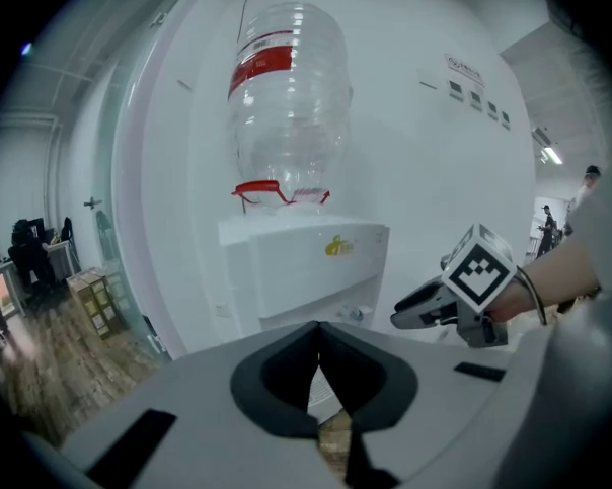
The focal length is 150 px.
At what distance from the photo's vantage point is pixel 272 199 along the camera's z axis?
24.4 cm

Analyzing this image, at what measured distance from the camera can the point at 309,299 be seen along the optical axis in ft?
0.664

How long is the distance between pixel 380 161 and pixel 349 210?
0.677 feet

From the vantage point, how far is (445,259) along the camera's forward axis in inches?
7.19

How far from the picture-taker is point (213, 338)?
743 millimetres

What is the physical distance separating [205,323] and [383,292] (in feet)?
3.057

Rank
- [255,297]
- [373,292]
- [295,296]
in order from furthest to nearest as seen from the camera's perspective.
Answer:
[373,292]
[295,296]
[255,297]

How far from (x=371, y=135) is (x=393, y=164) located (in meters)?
0.129

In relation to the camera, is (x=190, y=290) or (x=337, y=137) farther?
(x=190, y=290)

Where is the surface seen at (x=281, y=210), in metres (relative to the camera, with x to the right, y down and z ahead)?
(-0.041, -0.057, 0.246)

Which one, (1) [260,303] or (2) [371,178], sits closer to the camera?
(1) [260,303]

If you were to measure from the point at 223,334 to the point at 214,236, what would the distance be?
1.919 feet

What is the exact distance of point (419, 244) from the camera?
1.672ft

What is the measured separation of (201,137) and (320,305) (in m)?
0.728

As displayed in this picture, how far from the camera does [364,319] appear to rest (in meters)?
0.256

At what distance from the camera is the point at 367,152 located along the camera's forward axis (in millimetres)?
456

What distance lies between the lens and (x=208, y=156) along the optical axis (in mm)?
491

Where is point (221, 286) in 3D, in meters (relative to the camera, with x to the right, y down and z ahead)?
(-0.395, 0.191, 0.649)

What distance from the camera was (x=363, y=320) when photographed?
0.257 m

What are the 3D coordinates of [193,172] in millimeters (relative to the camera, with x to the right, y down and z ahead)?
(-455, -291, 508)

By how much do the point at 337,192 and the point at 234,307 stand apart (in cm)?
46.4

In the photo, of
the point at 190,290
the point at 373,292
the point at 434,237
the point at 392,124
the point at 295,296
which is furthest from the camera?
the point at 190,290
